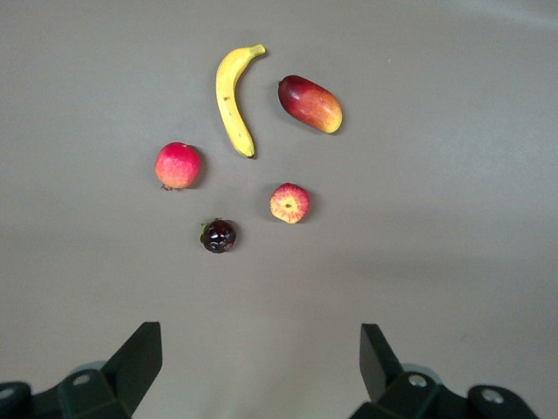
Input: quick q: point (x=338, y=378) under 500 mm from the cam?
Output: No.
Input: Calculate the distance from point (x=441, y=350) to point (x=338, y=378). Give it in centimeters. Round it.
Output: Best guess: 21 cm.
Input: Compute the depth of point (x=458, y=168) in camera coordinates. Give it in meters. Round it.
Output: Estimated at 0.60 m.
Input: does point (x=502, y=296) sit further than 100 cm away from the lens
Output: No.
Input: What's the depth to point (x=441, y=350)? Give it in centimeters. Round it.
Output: About 64 cm.
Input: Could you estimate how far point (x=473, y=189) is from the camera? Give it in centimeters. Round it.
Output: Somewhere near 60 cm.
